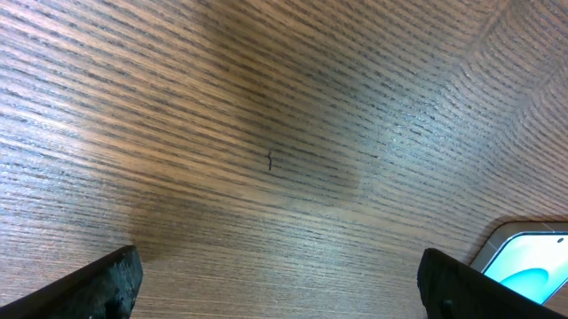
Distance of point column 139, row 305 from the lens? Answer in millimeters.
About 113 millimeters.
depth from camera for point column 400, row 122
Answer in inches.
About 3.8 inches.
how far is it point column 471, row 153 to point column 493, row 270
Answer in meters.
About 0.076 meters.
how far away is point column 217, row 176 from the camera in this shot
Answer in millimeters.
About 91 millimeters.
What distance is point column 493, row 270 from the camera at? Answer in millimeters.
About 145 millimeters.
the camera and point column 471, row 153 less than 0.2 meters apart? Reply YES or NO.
YES.
